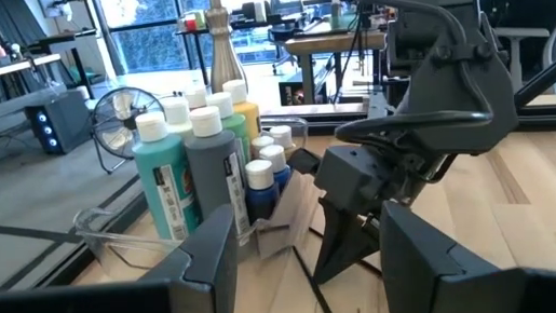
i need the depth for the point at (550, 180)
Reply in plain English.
The point at (550, 180) sits 43.6 centimetres from the camera.
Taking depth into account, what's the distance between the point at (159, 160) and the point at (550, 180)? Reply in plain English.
In the real scene, the point at (159, 160) and the point at (550, 180) are separated by 46.0 centimetres, point to point.
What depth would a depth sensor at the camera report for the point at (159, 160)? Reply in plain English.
The point at (159, 160) sits 31.0 centimetres from the camera.
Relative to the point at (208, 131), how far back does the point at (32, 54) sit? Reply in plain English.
Along the optical axis, the point at (32, 54) is offset behind the point at (208, 131) by 295.0 centimetres.
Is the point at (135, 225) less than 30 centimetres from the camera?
No
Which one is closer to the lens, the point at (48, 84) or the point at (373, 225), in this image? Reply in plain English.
Out of the point at (48, 84) and the point at (373, 225), closest to the camera is the point at (373, 225).
